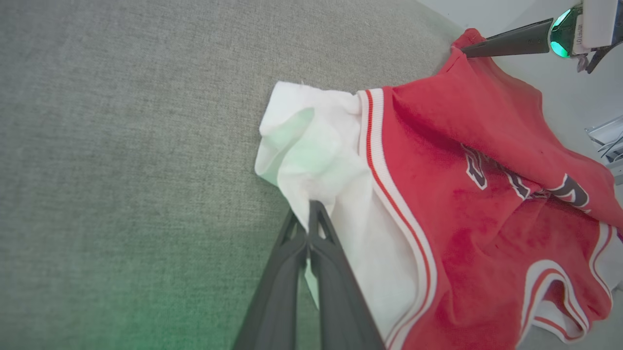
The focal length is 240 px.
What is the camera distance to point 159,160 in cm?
10.0

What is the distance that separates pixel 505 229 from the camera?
16.9 centimetres

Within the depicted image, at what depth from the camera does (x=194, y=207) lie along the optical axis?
0.100 metres

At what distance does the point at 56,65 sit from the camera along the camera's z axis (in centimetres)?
9.7

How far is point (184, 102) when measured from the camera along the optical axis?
0.112 metres

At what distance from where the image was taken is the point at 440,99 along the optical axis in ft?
0.461

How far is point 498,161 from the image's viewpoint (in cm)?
15.9

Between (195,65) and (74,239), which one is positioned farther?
(195,65)

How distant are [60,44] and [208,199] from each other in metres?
0.098

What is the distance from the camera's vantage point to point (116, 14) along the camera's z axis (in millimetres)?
117

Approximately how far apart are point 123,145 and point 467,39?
1.057 ft

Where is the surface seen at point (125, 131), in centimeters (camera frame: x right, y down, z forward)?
(-7.8, -1.5, 9.8)

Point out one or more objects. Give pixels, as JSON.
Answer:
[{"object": "white sleeve", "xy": [316, 146]}]

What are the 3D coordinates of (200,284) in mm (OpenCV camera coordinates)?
(-44, 46, 93)

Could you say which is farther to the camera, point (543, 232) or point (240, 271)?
point (543, 232)

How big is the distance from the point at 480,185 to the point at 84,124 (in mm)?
226

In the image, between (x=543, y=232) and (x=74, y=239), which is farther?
(x=543, y=232)

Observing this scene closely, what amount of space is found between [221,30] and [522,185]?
0.229 metres
